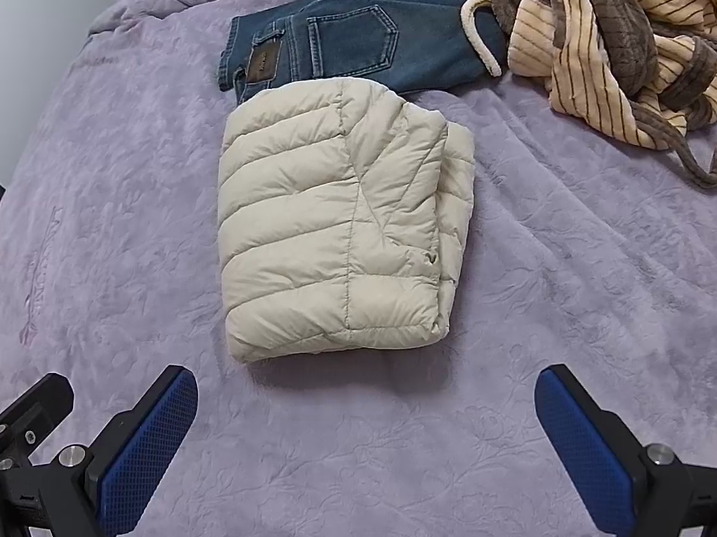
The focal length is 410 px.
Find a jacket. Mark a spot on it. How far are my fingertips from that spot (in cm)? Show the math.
Where the fingertips would meet: at (368, 366), depth: about 12.9 cm
Jacket: at (344, 185), depth: about 35.7 cm
Ahead = object depth - fingertip depth = 35.7 - 12.9 = 22.8 cm
Right of the fingertips: about -2.0 cm
Down from the fingertips: about -9.9 cm
Total distance = sqrt(ahead^2 + right^2 + down^2) = sqrt(22.8^2 + (-2.0)^2 + (-9.9)^2) = 24.9 cm
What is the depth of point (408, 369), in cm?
37.6
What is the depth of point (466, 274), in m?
0.41
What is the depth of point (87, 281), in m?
0.48
